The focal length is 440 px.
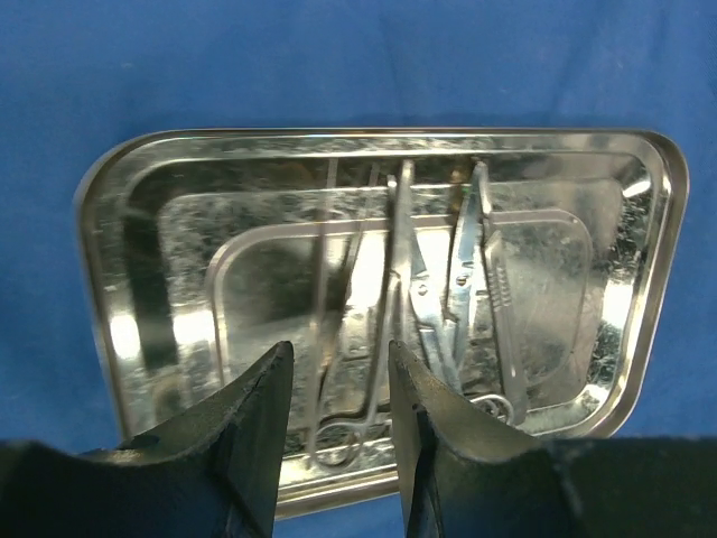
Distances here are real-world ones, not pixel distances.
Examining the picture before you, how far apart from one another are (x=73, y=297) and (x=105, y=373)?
0.031 metres

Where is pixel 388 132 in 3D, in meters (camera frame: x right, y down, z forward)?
(0.008, -0.051, 0.159)

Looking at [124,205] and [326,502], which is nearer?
[124,205]

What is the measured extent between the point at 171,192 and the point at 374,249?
7.7cm

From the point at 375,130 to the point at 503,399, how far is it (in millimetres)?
141

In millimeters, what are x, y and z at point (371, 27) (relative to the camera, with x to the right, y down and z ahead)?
(2, -84, 148)

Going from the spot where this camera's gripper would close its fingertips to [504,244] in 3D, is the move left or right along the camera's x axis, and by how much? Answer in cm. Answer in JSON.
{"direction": "right", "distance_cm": 6.9}

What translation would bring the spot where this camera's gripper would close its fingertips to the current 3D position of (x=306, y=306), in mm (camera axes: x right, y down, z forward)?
(-16, -11, 27)

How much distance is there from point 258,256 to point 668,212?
18.8cm

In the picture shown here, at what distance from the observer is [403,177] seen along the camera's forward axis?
168 mm

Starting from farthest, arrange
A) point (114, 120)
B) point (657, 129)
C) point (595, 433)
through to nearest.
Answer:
point (595, 433) > point (657, 129) > point (114, 120)

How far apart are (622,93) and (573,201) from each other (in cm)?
4.8

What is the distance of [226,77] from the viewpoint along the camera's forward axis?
0.141 metres

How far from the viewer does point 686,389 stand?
0.824 feet

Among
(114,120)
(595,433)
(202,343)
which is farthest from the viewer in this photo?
(595,433)

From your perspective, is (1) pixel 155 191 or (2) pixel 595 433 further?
(2) pixel 595 433

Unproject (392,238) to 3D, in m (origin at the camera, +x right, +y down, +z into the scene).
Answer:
(0.011, -0.014, 0.176)

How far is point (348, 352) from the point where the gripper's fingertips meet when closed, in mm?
40

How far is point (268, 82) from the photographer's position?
145 mm

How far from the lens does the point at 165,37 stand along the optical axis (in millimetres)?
134

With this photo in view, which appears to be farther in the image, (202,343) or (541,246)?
(541,246)

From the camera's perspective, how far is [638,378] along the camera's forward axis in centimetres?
23.3

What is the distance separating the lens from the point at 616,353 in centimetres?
22.7

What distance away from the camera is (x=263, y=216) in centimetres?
16.1

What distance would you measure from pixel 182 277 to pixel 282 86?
0.076 meters

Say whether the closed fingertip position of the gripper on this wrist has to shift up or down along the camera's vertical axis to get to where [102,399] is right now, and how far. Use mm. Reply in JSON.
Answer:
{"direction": "down", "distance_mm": 23}

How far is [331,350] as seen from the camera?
0.184 m
